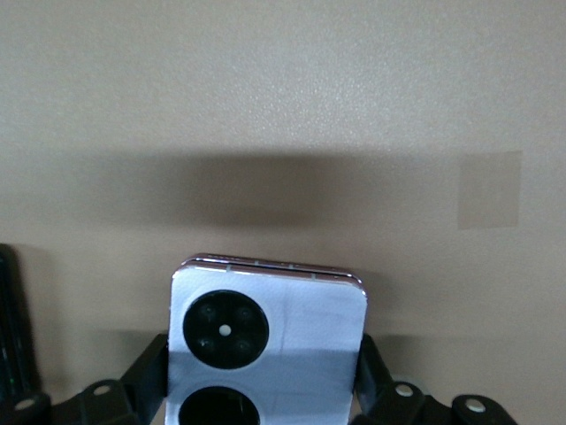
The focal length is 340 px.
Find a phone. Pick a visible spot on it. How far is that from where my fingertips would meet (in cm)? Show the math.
Where the fingertips would meet: at (264, 346), depth ≈ 16.4 cm
Phone: at (266, 334), depth ≈ 12.8 cm
Ahead = object depth - fingertip depth = 12.8 - 16.4 = -3.6 cm
Right of the fingertips ≈ 0.3 cm
Down from the fingertips ≈ -1.8 cm
Straight-line distance = √(ahead² + right² + down²) = √((-3.6)² + 0.3² + (-1.8)²) = 4.0 cm
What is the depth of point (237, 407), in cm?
13.2
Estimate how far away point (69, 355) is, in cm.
14.9
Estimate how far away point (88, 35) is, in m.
0.122
